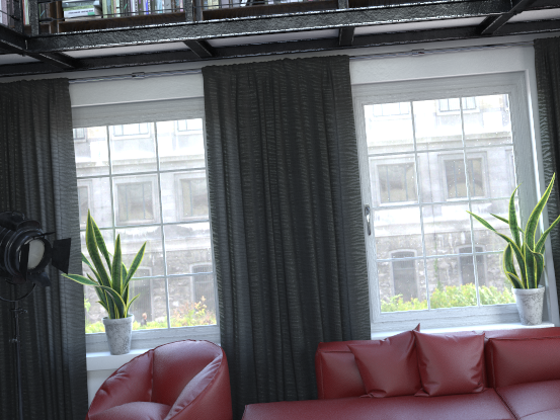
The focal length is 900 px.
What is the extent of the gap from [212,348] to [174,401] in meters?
0.36

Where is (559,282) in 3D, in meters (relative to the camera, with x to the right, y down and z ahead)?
(1.73, 0.45, 5.61)

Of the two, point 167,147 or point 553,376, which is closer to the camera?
point 553,376

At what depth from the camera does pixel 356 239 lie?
5641 mm

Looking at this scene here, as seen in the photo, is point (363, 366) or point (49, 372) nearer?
point (363, 366)

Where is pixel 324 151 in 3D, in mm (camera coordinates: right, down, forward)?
(278, -366, 5586)

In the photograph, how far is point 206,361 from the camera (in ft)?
17.4

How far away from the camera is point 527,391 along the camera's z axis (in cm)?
505

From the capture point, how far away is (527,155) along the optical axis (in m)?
5.78

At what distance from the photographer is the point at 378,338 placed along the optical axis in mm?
5710

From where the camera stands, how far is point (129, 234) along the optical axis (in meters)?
5.96

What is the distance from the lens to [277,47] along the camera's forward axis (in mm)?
5655

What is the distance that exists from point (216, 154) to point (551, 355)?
2329 mm

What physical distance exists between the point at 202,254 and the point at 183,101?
101cm

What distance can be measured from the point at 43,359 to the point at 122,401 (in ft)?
2.42

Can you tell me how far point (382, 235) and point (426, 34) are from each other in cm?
132

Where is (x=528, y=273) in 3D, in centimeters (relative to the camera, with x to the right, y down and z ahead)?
(154, 39, 564)

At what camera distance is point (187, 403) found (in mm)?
4957

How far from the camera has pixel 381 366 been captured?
5176mm

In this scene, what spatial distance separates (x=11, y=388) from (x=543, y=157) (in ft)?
11.9

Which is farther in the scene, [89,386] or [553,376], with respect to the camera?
[89,386]
